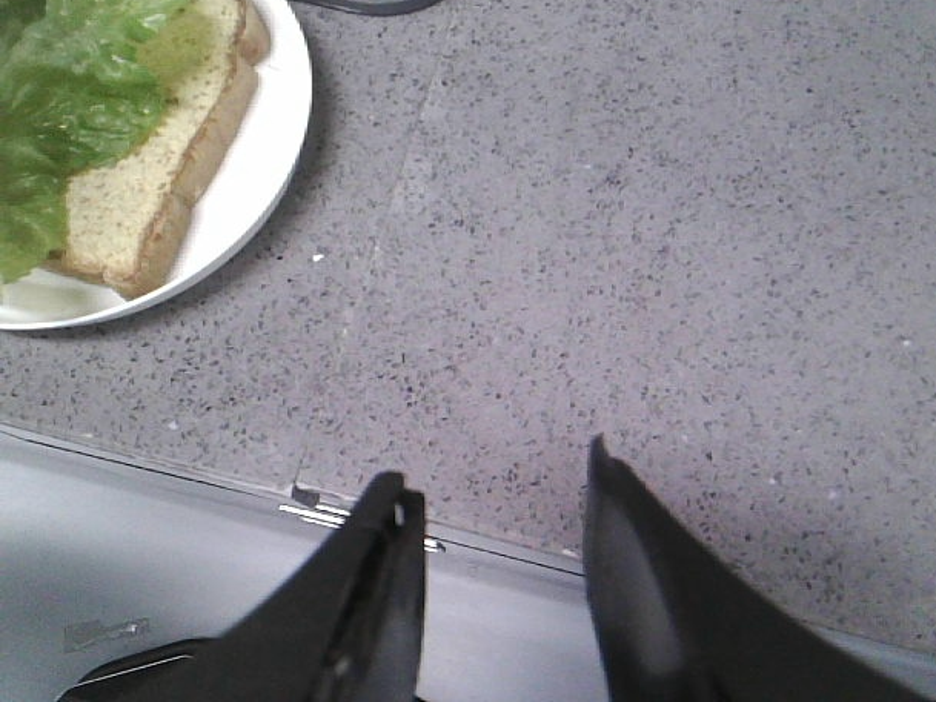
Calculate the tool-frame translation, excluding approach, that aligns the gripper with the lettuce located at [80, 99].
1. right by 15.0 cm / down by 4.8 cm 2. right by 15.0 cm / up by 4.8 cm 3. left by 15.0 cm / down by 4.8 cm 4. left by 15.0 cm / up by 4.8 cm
4
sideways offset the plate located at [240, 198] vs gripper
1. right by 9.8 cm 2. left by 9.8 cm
2
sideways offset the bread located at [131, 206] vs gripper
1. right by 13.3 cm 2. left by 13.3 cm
2
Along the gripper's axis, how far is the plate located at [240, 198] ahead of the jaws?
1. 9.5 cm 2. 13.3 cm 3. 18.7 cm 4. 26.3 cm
3
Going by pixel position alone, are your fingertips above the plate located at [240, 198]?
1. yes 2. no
2
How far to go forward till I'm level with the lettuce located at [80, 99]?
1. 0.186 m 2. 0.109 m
1
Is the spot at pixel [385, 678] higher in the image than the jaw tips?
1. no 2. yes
1
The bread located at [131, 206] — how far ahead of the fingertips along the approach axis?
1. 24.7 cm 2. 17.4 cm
2
